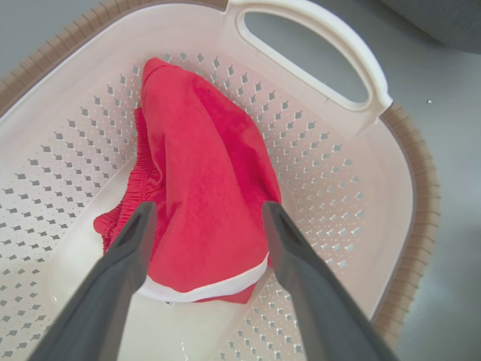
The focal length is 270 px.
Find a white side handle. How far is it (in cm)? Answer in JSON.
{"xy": [280, 4], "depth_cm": 14.4}
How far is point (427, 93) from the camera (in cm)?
38.6
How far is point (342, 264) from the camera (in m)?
0.177
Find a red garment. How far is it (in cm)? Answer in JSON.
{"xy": [202, 172], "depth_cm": 18.3}
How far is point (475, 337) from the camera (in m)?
0.290
